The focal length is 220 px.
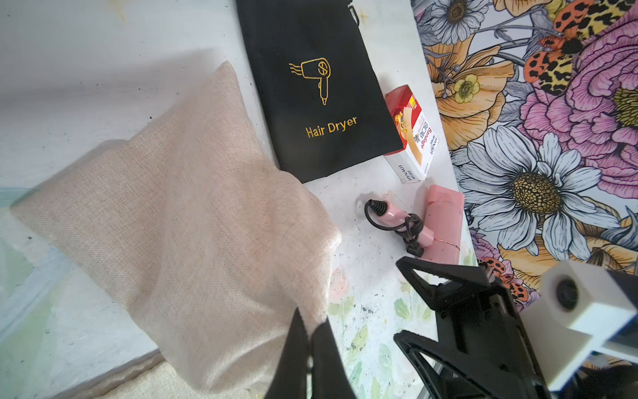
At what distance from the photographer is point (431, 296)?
24.3 cm

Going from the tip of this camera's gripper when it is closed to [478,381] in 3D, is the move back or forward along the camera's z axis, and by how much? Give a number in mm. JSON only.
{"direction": "forward", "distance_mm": 63}

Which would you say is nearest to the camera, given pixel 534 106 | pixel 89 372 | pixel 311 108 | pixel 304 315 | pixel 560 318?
pixel 304 315

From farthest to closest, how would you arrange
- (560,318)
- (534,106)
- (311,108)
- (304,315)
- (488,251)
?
(488,251)
(534,106)
(311,108)
(560,318)
(304,315)

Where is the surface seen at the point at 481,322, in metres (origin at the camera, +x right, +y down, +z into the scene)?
(0.152, 0.108, 0.200)

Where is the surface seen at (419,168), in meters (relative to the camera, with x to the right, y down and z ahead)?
(0.195, -0.043, 0.407)

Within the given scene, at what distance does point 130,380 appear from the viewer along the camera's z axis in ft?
0.601

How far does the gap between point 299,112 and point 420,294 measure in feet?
0.848

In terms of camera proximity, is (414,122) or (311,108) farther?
(414,122)

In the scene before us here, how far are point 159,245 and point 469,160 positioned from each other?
0.734 metres

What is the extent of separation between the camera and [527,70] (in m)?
0.488

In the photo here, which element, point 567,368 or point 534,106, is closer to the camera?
point 567,368

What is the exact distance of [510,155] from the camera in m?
0.560

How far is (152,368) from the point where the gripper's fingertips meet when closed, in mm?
190

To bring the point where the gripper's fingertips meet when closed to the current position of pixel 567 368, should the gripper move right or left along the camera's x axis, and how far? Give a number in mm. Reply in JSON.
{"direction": "right", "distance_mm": 192}

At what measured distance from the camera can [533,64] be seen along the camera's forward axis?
47.9 centimetres

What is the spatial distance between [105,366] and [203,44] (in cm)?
30.0

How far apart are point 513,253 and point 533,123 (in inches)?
13.04

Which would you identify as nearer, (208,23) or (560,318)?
(560,318)

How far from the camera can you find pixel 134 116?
0.685 feet

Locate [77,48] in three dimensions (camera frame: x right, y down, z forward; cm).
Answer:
(-20.1, -11.6, 19.1)

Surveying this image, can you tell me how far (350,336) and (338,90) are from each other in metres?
0.350

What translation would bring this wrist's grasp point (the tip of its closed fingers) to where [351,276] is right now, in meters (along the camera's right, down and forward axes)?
(0.059, 0.070, 0.249)

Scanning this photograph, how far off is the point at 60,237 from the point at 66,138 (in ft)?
0.249

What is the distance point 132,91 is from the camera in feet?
0.688

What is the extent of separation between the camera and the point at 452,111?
621 mm

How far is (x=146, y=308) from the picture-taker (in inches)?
6.60
